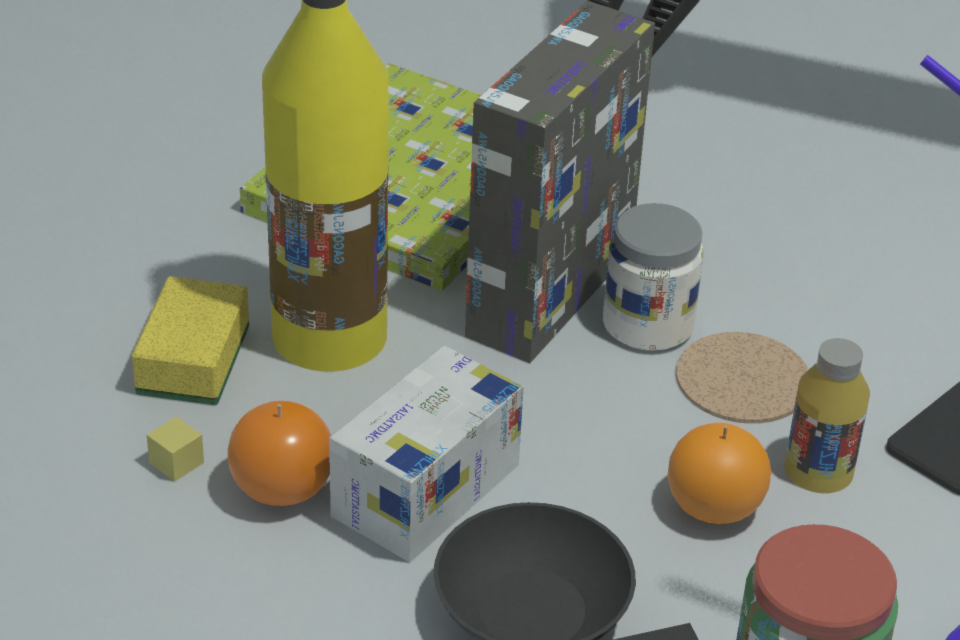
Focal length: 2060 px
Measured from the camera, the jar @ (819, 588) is one hundred eighteen centimetres away.
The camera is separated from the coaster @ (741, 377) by one hundred fifty-five centimetres.
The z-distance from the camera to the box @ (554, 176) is one hundred forty-seven centimetres.
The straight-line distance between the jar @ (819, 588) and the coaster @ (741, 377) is thirty-eight centimetres.
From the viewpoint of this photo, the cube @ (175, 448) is one hundred forty-three centimetres away.
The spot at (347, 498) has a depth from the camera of one hundred forty centimetres.
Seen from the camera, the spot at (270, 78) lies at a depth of one hundred forty-one centimetres.
